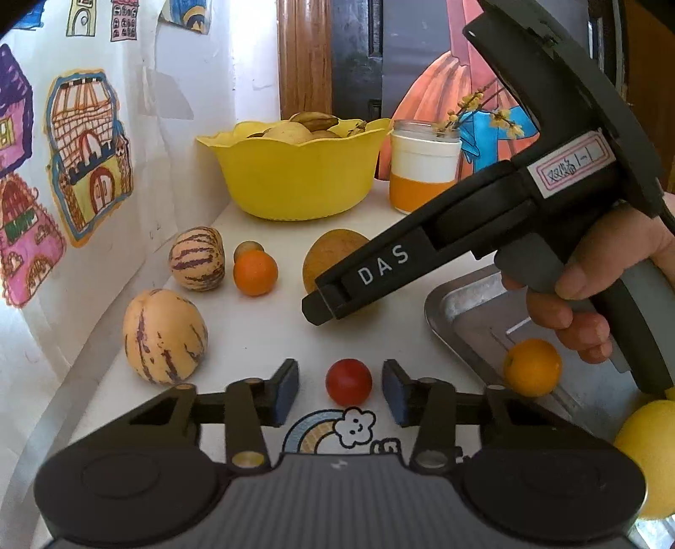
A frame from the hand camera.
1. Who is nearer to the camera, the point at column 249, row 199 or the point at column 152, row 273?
point at column 152, row 273
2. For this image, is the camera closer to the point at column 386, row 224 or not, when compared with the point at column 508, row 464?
no
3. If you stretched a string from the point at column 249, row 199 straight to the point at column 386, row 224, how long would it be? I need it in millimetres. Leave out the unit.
145
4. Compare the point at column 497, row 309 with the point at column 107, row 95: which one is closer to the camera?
point at column 107, row 95
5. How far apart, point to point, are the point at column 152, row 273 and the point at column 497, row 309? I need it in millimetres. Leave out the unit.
268
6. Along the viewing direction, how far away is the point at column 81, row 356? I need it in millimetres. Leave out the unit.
129
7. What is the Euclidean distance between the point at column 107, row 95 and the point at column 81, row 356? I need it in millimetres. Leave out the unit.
165
